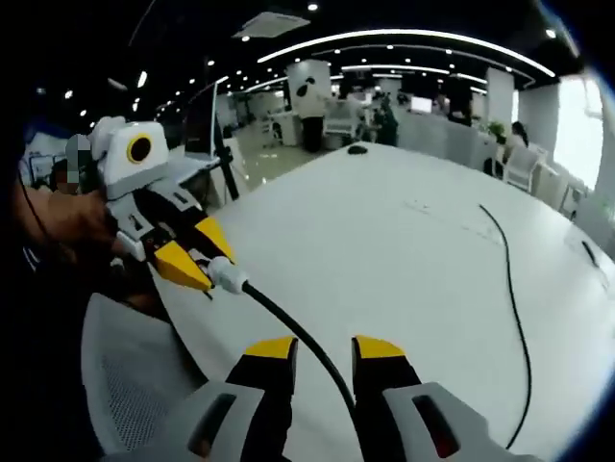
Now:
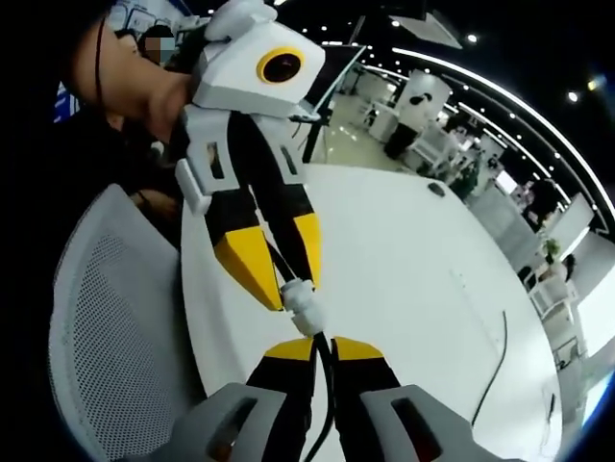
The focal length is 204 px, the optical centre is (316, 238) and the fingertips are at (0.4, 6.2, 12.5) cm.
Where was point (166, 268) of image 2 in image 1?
[165, 338]
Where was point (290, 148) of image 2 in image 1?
[178, 191]
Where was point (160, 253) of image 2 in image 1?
[156, 330]
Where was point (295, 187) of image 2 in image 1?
[190, 209]
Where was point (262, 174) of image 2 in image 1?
[167, 214]
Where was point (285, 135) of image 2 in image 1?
[171, 185]
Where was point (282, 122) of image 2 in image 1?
[166, 179]
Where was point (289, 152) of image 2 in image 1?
[179, 193]
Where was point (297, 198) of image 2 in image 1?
[194, 215]
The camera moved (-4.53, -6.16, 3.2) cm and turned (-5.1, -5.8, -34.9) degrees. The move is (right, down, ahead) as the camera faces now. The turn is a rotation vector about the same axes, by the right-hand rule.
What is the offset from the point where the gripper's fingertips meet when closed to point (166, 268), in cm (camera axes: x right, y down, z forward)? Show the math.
In image 1: (165, 338)
Lens distortion: too large to triangulate
Depth ≈ 24.4 cm
Right of the camera ≈ -22.6 cm
Down from the camera ≈ 4.4 cm
Offset = (right, down, depth) - fingertips = (-22.6, 4.4, 24.4) - (0.4, 6.2, 12.5) = (-23.0, -1.8, 11.9) cm
Between the fingers? no
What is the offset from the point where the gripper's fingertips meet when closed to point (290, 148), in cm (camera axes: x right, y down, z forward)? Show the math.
In image 1: (178, 191)
Lens distortion: too large to triangulate
Depth ≈ 13.5 cm
Right of the camera ≈ -1.9 cm
Down from the camera ≈ -6.4 cm
Offset = (right, down, depth) - fingertips = (-1.9, -6.4, 13.5) - (0.4, 6.2, 12.5) = (-2.3, -12.6, 1.0) cm
Between the fingers? no
